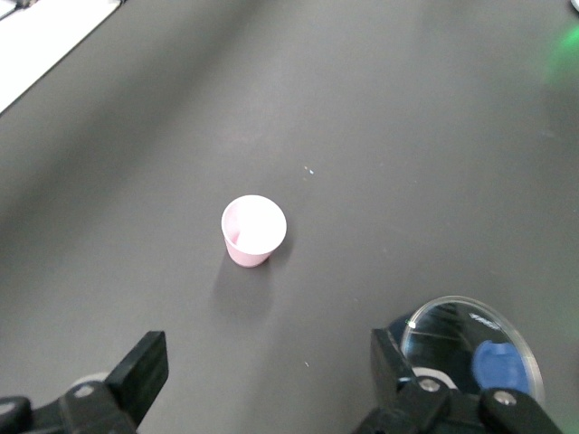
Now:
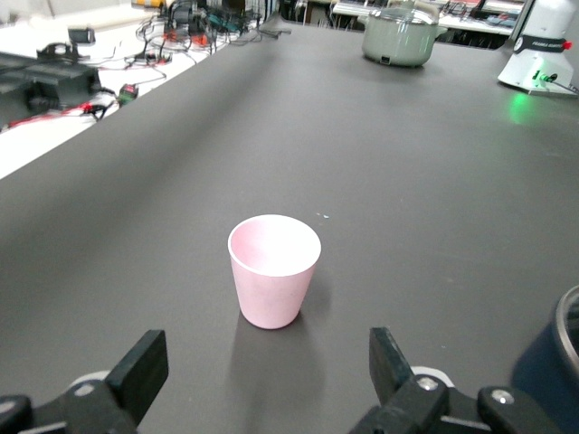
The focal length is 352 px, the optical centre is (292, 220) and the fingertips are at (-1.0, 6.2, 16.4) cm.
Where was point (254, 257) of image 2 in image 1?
[238, 235]
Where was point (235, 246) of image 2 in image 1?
[226, 223]
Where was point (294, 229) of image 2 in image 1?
[269, 212]
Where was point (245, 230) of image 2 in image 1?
[234, 210]
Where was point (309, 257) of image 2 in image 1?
[277, 235]
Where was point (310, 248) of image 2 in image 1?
[278, 230]
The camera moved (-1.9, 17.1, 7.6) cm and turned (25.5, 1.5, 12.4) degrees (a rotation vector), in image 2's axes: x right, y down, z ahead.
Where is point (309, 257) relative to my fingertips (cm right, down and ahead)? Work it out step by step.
In image 1: (277, 235)
Lens distortion: small
Corrected for the turn = (277, 235) rotated by (-25.5, -1.5, -12.4) degrees = (288, 410)
Shift in y = 410 − 257 = 153 px
Pixels from centre = 410 − 220 = 190 px
Depth = (focal length × move down − pixels from centre × move ahead) / shift = (352 × 17.1 − 190 × 7.6) / 153 = (6019.2 − 1444) / 153 = 4575.2 / 153 = 29.9 cm
Right of the camera = (x − centre x) × depth / focal length = (309 − 292) × 29.9 / 352 = 1.4 cm
Down from the camera = (y − centre y) × depth / focal length = (257 − 220) × 29.9 / 352 = 3.1 cm
From the fingertips = (right, down, depth) − fingertips = (1.4, 3.1, 29.9) − (-1.0, 6.2, 16.4) = (2.4, -3.1, 13.5) cm
If I closed now, would that point be between the fingertips? no
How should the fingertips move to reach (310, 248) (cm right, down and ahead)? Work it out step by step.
In image 1: (278, 230)
Lens distortion: small
Corrected for the turn = (278, 230) rotated by (-25.5, -1.5, -12.4) degrees = (288, 404)
Shift in y = 404 − 248 = 156 px
Pixels from centre = 404 − 220 = 184 px
Depth = (focal length × move down − pixels from centre × move ahead) / shift = (352 × 17.1 − 184 × 7.6) / 156 = (6019.2 − 1398.4) / 156 = 4620.8 / 156 = 29.6 cm
Right of the camera = (x − centre x) × depth / focal length = (310 − 292) × 29.6 / 352 = 1.5 cm
Down from the camera = (y − centre y) × depth / focal length = (248 − 220) × 29.6 / 352 = 2.4 cm
From the fingertips = (right, down, depth) − fingertips = (1.5, 2.4, 29.6) − (-1.0, 6.2, 16.4) = (2.5, -3.8, 13.2) cm
If I closed now, would that point be between the fingertips? no
